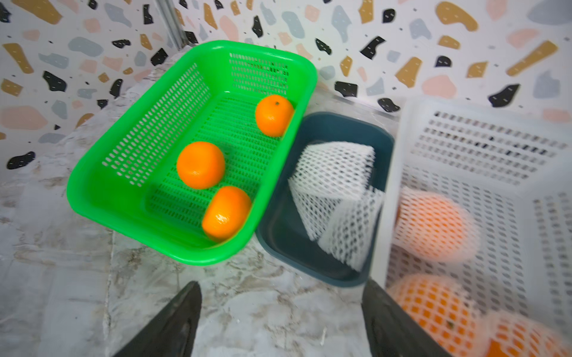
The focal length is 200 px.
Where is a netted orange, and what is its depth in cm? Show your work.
Position in the image: (433, 227)
Edge pixels: (430, 261), (444, 196)
Span in pixels = √((444 - 430)² + (261 - 196)²) = 66 px
True span ≈ 7.9 cm
Distance from the camera = focal length × true span / span in pixels = 200 × 7.9 / 66 = 23.9 cm
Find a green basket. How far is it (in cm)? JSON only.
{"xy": [109, 210], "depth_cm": 25.3}
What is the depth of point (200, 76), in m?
0.419
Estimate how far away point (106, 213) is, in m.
0.236
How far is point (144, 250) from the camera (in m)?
0.310
